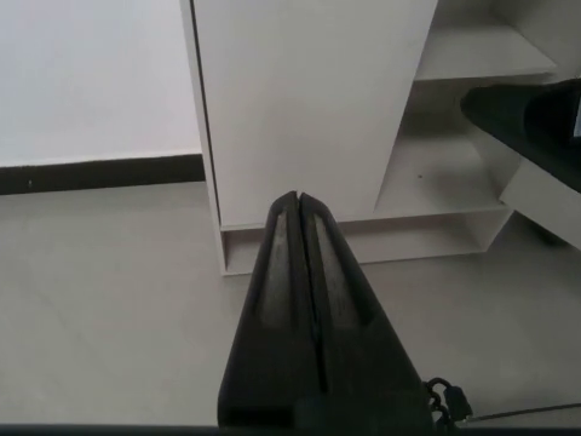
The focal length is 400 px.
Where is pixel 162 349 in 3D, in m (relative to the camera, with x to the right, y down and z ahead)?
(-0.197, 0.201, 0.590)

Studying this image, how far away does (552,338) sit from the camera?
65.2 cm

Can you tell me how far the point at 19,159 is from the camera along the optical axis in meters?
0.694

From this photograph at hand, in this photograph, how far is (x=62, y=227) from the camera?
703mm

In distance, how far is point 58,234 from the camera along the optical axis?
0.694 metres

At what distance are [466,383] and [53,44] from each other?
803mm

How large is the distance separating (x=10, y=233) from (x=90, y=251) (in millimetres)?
162

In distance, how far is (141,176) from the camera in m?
0.760

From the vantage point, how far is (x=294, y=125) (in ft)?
1.502

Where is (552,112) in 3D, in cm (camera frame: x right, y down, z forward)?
(21.8, -8.8, 33.9)

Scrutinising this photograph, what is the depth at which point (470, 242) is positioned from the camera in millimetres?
750

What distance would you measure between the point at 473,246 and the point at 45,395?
0.750m

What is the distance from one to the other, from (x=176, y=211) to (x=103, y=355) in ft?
0.929

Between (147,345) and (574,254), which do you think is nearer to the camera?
(147,345)

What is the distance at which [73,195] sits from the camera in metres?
0.741

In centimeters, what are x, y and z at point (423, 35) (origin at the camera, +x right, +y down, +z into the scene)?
(13.2, -18.4, 40.4)

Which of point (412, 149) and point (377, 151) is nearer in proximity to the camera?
point (377, 151)

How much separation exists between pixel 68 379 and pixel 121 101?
451mm

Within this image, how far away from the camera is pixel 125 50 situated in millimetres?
597

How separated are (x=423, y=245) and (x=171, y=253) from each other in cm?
45.8

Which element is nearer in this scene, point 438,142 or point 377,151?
point 377,151
